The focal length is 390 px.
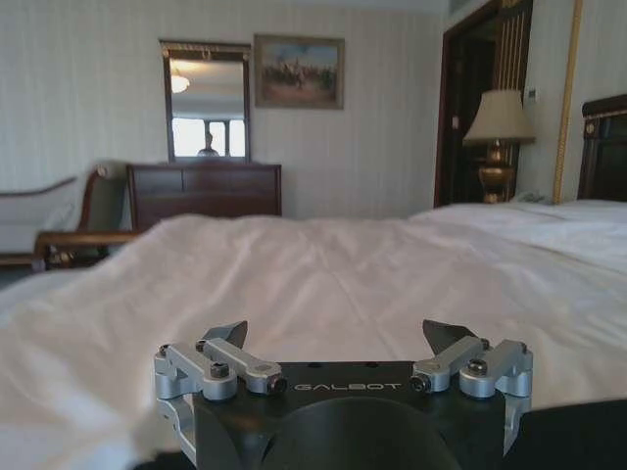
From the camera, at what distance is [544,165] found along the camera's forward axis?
2.414 meters

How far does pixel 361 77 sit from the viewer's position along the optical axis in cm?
354.8

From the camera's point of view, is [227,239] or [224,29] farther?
[224,29]

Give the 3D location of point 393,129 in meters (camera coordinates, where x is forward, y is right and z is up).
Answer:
(3.680, 0.741, 1.051)

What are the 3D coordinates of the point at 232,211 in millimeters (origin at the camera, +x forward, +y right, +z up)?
(3078, -661, 221)

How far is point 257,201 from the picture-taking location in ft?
10.145

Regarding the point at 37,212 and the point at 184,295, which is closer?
the point at 184,295

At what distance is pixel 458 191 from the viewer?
3.704 m

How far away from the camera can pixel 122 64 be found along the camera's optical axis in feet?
10.412

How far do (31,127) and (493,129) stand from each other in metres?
3.517

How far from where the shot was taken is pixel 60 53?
3080 millimetres

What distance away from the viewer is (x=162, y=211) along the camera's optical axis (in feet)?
9.771

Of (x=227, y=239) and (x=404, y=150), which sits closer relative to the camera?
(x=227, y=239)

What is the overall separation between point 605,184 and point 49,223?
346.5 cm

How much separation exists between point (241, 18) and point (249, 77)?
19.36 inches

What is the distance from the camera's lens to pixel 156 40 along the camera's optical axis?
125.58 inches

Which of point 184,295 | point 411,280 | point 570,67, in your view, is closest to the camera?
point 184,295

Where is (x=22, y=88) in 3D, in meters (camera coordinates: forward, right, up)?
(3.072, -2.361, 1.215)

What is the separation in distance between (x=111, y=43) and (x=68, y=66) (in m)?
0.391

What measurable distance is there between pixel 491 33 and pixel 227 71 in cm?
231.3

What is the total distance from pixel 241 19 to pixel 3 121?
2116 mm

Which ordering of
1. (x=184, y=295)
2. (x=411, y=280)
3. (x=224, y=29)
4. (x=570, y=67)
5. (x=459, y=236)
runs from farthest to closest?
(x=224, y=29) → (x=570, y=67) → (x=459, y=236) → (x=411, y=280) → (x=184, y=295)

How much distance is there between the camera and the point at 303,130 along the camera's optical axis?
3.535 metres
